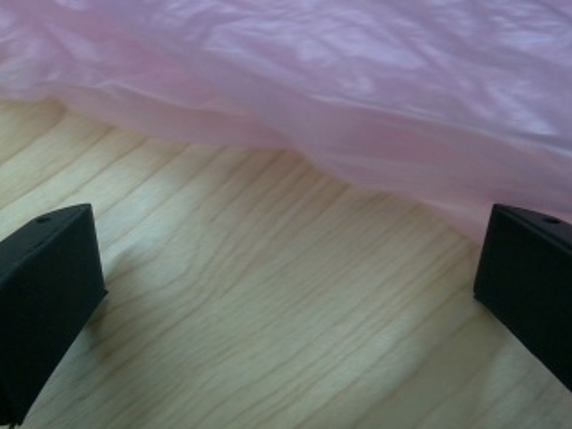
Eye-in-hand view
How far is the spot at column 267, row 224 from me, looking through this camera? Tell me briefly.
It's 4.1 inches away.
Find the distance between the spot at column 147, row 86 and the spot at column 267, row 224. Tell me briefly.
They're about 2.4 inches apart.
Looking at this photo, is the spot at column 310, row 326 farther from the camera than the spot at column 147, row 86?
No
